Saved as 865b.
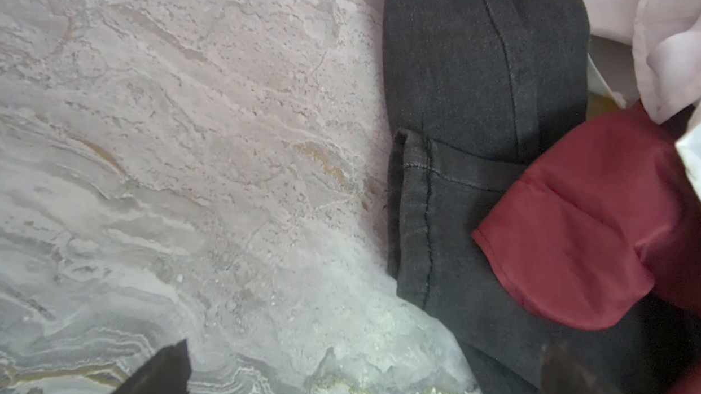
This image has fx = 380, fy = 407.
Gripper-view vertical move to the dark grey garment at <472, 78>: Up.
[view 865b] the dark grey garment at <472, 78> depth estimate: 7.6 inches.
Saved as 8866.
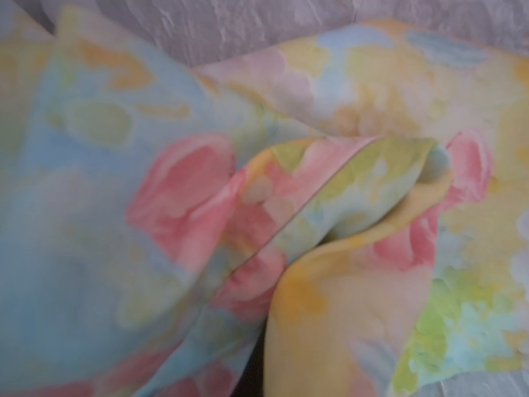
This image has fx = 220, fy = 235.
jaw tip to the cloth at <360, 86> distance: 3.6 inches.
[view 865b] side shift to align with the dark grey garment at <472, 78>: 2.2 inches to the right.
